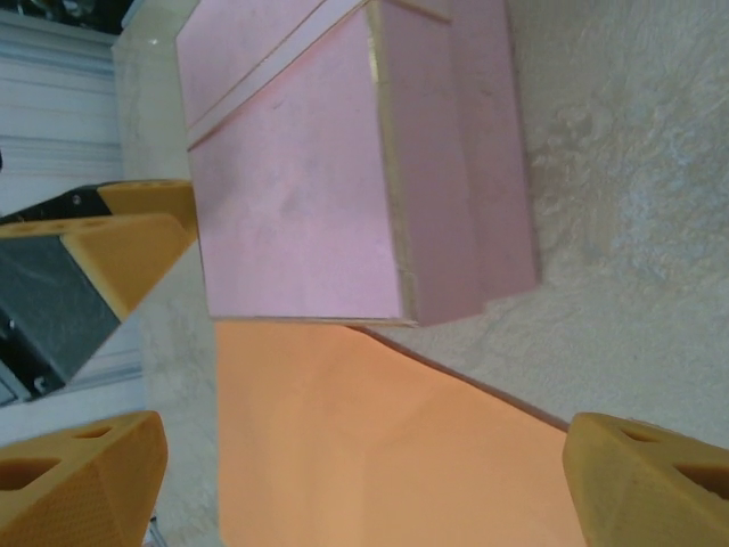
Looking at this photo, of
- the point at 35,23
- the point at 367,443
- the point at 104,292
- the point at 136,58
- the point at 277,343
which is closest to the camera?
the point at 104,292

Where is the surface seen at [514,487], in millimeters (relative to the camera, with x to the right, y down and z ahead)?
(62, 87, 180)

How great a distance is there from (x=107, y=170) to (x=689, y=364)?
0.71m

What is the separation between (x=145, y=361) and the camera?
0.63 m

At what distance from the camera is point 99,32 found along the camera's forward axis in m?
0.61

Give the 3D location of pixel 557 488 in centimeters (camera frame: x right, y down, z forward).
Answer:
(7.3, 8.1, 16.6)

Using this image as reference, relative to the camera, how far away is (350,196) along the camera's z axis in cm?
13.6

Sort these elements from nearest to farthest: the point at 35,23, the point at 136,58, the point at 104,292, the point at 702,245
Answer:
the point at 702,245
the point at 104,292
the point at 136,58
the point at 35,23

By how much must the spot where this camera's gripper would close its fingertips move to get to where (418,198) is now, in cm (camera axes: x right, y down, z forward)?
(1.5, -5.4, 3.2)

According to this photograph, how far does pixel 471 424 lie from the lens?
0.639ft

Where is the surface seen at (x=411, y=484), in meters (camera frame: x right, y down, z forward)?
(0.025, 0.109, 0.228)

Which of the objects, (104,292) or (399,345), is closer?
(104,292)

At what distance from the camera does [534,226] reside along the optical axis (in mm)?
163

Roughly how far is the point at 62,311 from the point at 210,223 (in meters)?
0.08

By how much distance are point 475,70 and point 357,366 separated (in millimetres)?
165

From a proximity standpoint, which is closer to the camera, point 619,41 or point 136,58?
point 619,41

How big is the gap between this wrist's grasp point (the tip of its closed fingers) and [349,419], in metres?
0.18

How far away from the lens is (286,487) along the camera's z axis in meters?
0.34

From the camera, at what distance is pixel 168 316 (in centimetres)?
52.8

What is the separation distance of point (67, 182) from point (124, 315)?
57.2 cm

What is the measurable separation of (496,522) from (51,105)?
2.309 feet

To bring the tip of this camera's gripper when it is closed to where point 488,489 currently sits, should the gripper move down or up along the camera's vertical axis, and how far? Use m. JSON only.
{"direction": "down", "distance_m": 0.059}

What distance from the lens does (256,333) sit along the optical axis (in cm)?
34.8

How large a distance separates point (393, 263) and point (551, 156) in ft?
0.25

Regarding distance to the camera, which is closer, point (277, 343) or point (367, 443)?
point (367, 443)

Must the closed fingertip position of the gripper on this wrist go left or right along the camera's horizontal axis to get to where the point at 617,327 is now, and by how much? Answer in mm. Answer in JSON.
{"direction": "right", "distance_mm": 82}

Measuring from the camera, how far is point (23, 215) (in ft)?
0.66
